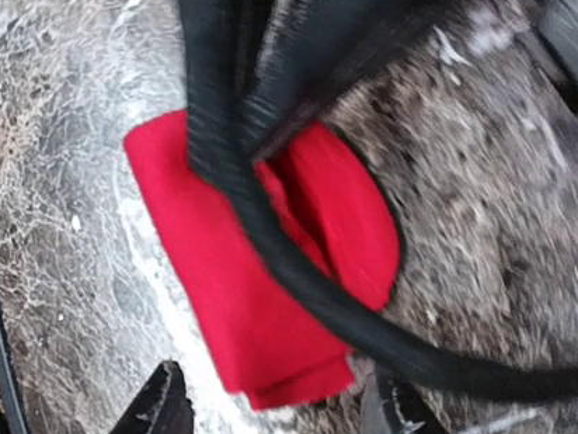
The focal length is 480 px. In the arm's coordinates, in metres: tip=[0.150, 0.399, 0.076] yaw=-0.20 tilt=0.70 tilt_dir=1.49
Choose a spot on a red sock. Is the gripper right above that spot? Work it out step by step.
Red sock: pixel (277, 357)
Spot straight below the gripper: (295, 350)
Error right in the picture ≈ -0.005 m
Error up in the picture ≈ -0.002 m
Picture right, in the arm's axes = (cos(yaw), sin(yaw)) = (cos(-0.20), sin(-0.20)) = (0.980, -0.199)
Picture up, in the arm's axes = (-sin(yaw), cos(yaw)) = (0.199, 0.980)
Move = error right * picture right + error up * picture up = -0.005 * (0.980, -0.199) + (-0.002) * (0.199, 0.980) = (-0.005, -0.001) m
Target = tip + move = (0.150, 0.399) + (-0.005, -0.001) = (0.145, 0.398) m
Distance to move = sqrt((-0.005)^2 + (-0.001)^2) = 0.005 m
Lined up (within 0.02 m)? 0.005 < 0.02, so yes
